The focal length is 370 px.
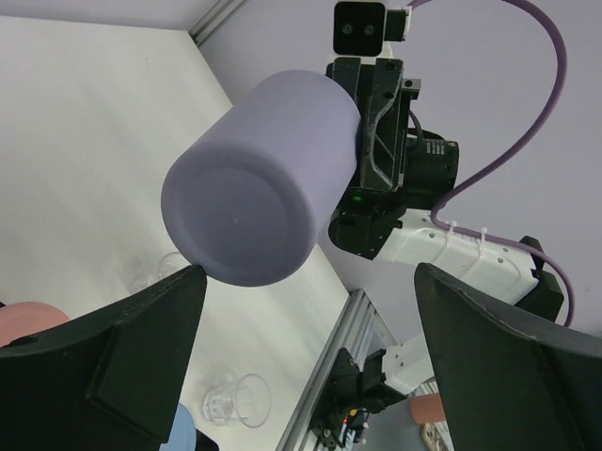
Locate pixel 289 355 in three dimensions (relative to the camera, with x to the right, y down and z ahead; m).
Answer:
(-0.030, 0.231, 0.653)

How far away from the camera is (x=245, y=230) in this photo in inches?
5.36

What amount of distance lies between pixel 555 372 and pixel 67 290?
462 mm

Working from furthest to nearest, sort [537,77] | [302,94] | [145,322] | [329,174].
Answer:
[537,77], [302,94], [329,174], [145,322]

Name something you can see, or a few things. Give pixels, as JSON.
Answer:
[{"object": "glass", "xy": [235, 402]}]

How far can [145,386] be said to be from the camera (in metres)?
0.098

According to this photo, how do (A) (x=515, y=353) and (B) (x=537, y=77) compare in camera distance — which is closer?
(A) (x=515, y=353)

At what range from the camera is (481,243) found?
1.374ft

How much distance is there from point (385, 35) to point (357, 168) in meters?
0.146

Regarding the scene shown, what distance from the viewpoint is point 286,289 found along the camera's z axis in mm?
719

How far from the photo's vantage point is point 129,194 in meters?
0.515

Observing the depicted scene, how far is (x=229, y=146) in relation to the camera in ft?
0.423

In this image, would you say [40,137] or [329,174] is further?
[40,137]

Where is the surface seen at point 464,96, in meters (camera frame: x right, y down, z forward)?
(0.305, -0.250, 0.703)

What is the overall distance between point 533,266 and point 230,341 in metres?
0.423

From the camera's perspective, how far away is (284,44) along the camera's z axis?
0.785 meters

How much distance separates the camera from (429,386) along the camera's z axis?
93.5 cm

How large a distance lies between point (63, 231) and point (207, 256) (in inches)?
14.70
